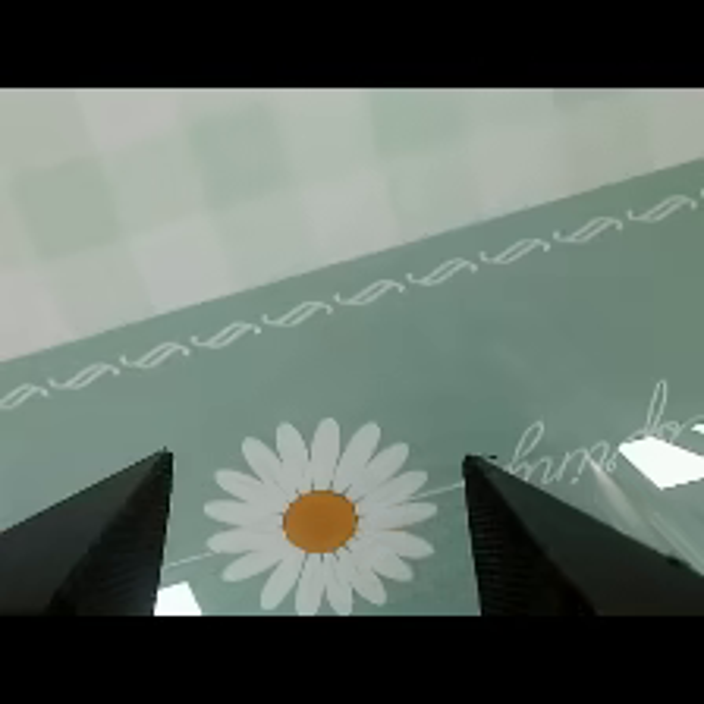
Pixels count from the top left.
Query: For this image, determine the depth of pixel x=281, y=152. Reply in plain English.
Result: Pixel x=281, y=152 lies at roughly 32.9 centimetres from the camera.
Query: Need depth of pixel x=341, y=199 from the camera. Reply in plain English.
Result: The camera's distance to pixel x=341, y=199 comes out to 33.7 centimetres.
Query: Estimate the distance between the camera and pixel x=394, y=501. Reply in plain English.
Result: Pixel x=394, y=501 is at a depth of 39.1 centimetres.
